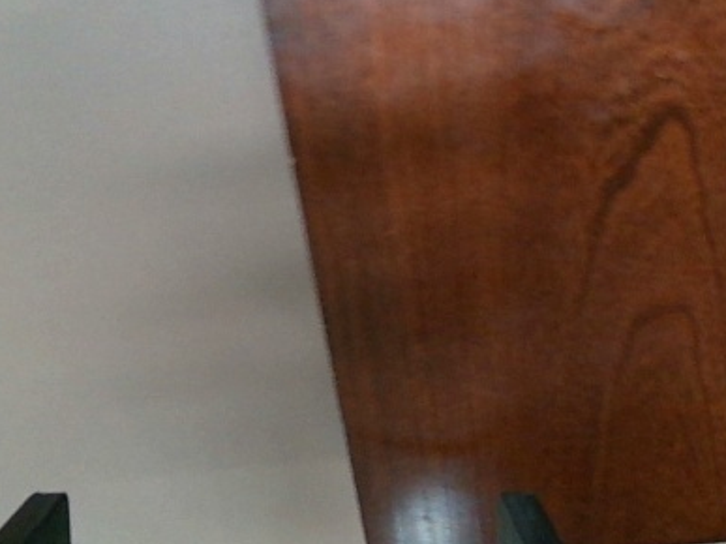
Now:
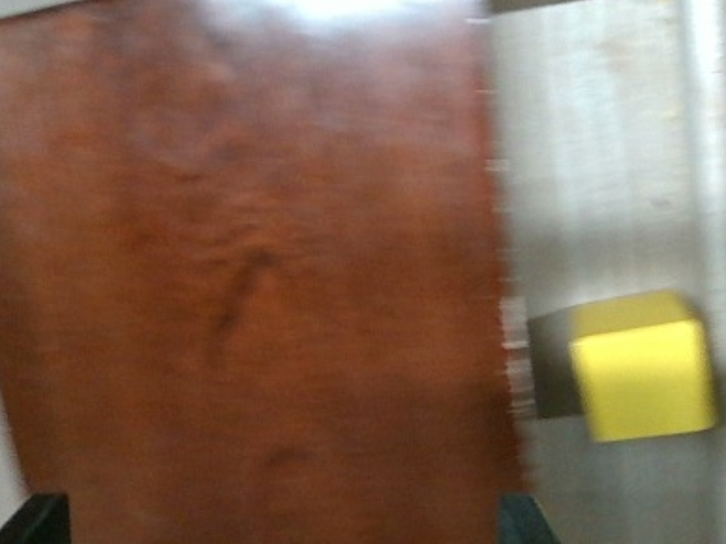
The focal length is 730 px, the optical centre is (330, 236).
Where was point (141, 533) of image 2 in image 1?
[481, 413]
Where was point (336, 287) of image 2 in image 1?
out of view
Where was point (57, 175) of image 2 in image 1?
[430, 34]
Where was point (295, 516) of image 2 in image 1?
[660, 372]
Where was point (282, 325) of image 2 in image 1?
[681, 181]
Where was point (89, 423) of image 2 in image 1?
[434, 306]
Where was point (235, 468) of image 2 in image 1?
[602, 332]
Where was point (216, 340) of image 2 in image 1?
[603, 203]
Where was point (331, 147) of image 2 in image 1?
out of view
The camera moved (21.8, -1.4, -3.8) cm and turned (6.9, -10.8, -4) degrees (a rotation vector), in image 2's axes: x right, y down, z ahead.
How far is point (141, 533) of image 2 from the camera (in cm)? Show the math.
In image 1: (481, 413)
Lens distortion: small
With the camera's turn undone = (481, 413) rotated by (-6.9, 10.8, 4) degrees = (624, 540)
Parallax in x = 624 - 141 = 483 px
Pixels from centre = 624 - 330 = 294 px
Depth = (focal length * move right - pixels from centre * move ahead) / parallax = (730 * 21.8 - 294 * (-3.8)) / 483 = (15914 - (-1117.2)) / 483 = 17031.2 / 483 = 35.3 cm
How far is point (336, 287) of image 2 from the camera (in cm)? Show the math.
In image 1: out of view, so can't triangulate
Depth by eye ≈ 29.4 cm
